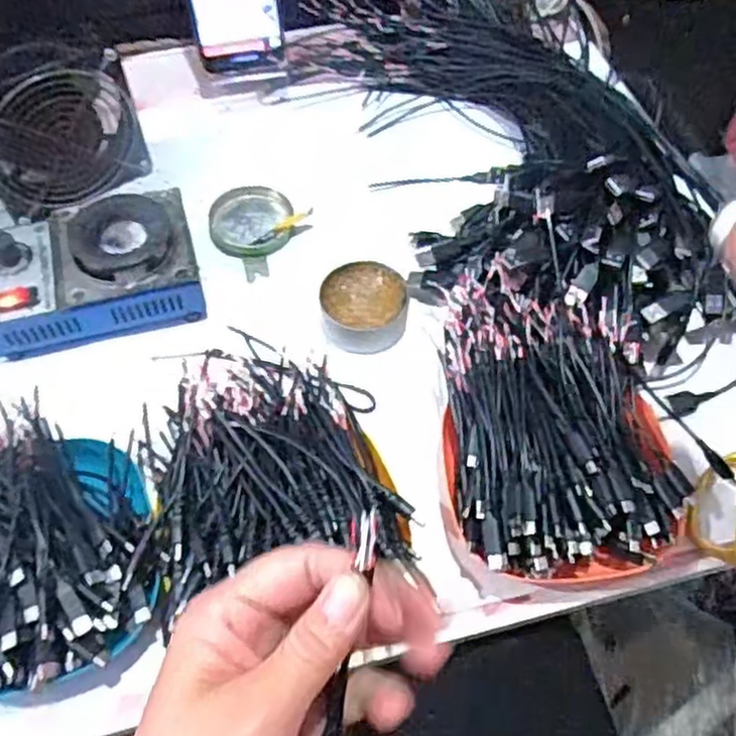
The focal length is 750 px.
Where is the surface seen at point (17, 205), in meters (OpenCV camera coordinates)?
(-0.269, -0.125, 0.575)

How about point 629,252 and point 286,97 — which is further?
point 286,97

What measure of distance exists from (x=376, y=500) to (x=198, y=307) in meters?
0.212

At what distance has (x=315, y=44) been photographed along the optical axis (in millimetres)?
687

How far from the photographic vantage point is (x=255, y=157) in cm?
63.7

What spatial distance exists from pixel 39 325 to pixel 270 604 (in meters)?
0.317

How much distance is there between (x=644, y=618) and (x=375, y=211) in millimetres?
460

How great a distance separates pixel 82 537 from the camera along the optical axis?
0.406 metres

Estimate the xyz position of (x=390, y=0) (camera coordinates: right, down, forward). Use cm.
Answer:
(2.1, -34.4, 70.3)

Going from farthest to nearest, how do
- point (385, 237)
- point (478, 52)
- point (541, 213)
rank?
point (478, 52)
point (385, 237)
point (541, 213)

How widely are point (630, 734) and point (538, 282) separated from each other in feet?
1.526

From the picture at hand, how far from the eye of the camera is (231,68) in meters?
0.665

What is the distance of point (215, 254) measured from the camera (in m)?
0.573

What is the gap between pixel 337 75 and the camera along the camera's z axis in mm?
681

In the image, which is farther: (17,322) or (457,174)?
(457,174)

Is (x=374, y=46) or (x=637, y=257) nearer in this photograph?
(x=637, y=257)

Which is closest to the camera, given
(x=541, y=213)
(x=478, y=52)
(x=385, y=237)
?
(x=541, y=213)

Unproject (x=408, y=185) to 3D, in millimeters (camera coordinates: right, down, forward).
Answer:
(34, -151, 619)

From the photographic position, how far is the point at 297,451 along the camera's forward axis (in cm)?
42.1

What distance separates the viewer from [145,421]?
461 millimetres

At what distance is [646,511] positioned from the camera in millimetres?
425

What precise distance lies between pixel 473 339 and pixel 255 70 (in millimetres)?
365

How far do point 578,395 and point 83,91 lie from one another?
416 millimetres
